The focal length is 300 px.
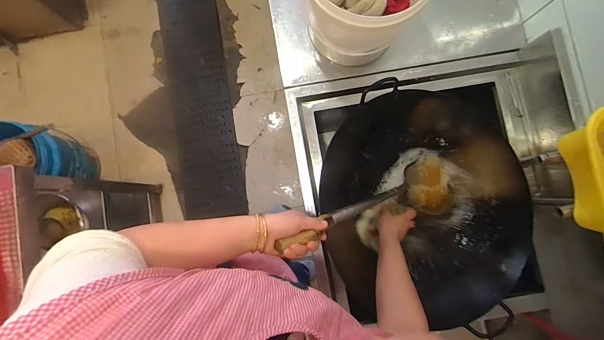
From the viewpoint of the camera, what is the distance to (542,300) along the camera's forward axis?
25.02 inches

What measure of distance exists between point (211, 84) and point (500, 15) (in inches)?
46.96

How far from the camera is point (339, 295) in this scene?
0.655 meters

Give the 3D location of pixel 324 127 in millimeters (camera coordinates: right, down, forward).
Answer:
(74, -136, 966)

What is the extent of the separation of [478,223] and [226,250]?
1.947 feet

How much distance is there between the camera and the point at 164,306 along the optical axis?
20.1 centimetres

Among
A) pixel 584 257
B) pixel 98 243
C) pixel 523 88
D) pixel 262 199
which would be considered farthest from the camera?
pixel 262 199

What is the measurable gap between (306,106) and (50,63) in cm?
145.2

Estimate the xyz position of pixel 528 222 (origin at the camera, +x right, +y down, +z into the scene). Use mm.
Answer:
(486, 113, 643)

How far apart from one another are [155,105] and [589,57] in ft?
4.976

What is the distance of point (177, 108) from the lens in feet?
4.717

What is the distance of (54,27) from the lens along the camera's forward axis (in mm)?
1383

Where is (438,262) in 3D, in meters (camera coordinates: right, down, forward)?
(0.324, 0.218, 0.710)

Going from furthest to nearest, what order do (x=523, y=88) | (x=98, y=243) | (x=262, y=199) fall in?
1. (x=262, y=199)
2. (x=523, y=88)
3. (x=98, y=243)

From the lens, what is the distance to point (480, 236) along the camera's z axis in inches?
27.30

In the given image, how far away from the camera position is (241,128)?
143.3cm

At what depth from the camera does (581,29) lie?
0.526 metres

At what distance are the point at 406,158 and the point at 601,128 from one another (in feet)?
1.268

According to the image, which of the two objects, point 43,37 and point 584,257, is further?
point 43,37

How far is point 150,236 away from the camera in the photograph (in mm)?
393

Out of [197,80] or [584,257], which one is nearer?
[584,257]

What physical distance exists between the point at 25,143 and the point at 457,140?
1.370 metres
